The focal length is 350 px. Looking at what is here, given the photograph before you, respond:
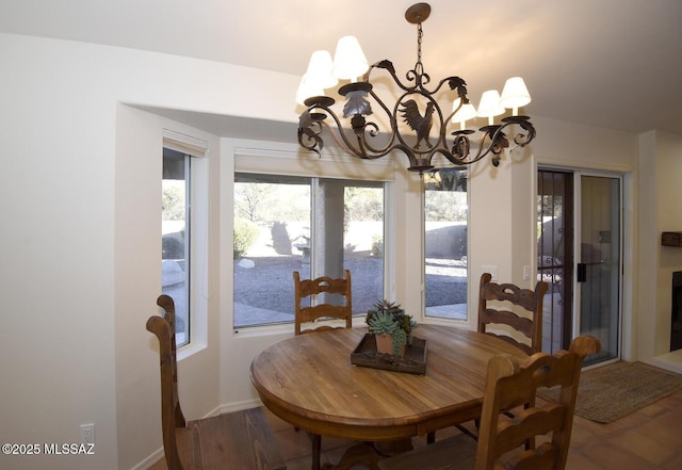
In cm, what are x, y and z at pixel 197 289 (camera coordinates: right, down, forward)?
(-106, 40, 255)

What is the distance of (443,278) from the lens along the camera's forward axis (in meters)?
3.30

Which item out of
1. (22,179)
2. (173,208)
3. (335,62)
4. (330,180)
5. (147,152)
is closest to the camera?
(335,62)

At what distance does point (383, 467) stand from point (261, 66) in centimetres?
224

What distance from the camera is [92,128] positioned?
180cm

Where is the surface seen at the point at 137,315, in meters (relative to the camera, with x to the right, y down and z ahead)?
(-1.16, 0.46, 1.98)

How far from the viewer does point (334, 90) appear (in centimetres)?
233

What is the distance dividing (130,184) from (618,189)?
4.53 meters

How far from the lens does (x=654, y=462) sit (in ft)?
7.07

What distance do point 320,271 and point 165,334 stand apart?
1.95 meters

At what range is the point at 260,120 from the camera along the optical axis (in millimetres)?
2250

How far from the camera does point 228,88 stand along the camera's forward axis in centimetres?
213

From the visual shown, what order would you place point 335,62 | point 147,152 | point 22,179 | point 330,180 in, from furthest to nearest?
1. point 330,180
2. point 147,152
3. point 22,179
4. point 335,62

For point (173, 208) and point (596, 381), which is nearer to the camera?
point (173, 208)

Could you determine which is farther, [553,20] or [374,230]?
[374,230]

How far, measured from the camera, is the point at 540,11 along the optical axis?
1.63 meters

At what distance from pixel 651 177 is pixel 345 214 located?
325cm

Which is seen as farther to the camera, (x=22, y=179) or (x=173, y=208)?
(x=173, y=208)

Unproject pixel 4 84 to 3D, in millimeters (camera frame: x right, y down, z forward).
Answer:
(-1618, -723, 1663)

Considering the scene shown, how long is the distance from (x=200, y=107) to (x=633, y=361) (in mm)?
4744

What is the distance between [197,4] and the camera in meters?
1.55

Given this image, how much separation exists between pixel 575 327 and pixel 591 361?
0.47m

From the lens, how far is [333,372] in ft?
5.18
